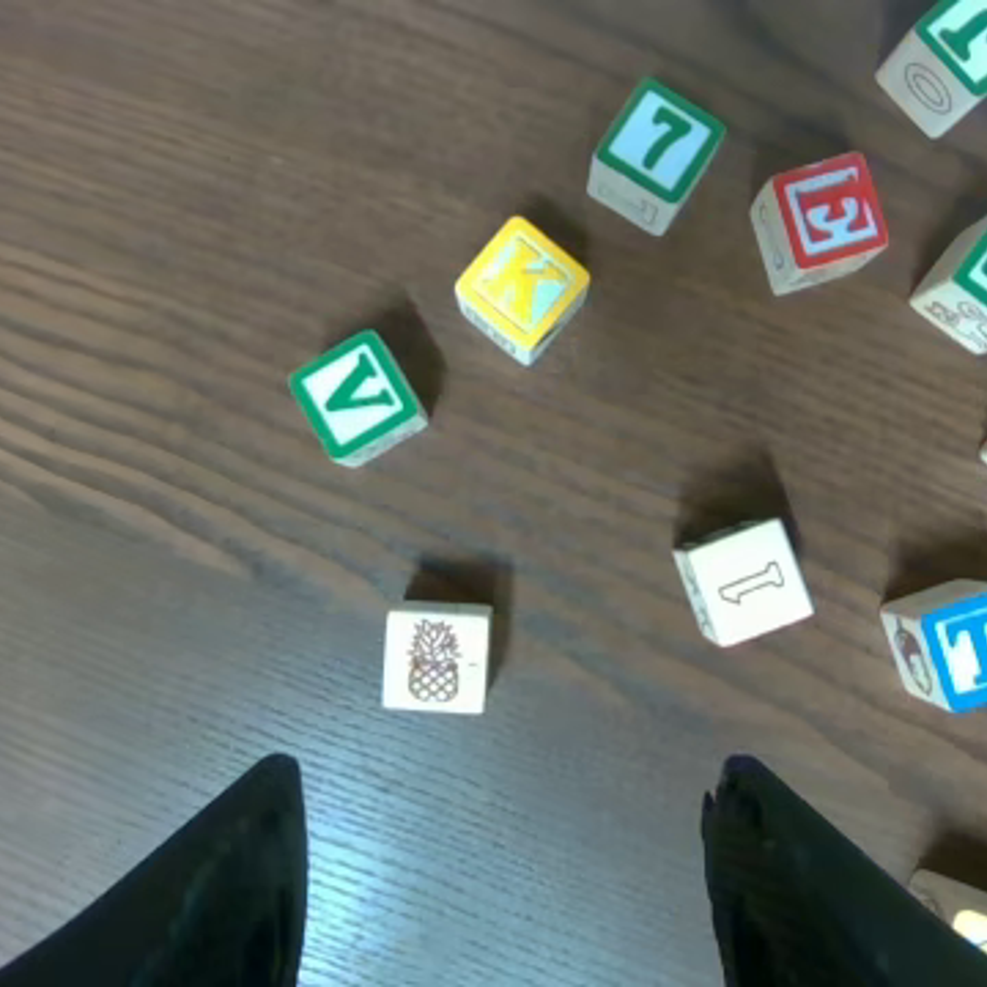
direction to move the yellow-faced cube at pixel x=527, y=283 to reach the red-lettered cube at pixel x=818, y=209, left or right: right
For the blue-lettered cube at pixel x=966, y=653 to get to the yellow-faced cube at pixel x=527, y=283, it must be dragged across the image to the left.
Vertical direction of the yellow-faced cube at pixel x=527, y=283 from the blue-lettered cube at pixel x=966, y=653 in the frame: up
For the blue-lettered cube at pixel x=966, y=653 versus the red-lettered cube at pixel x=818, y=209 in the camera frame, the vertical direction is down.
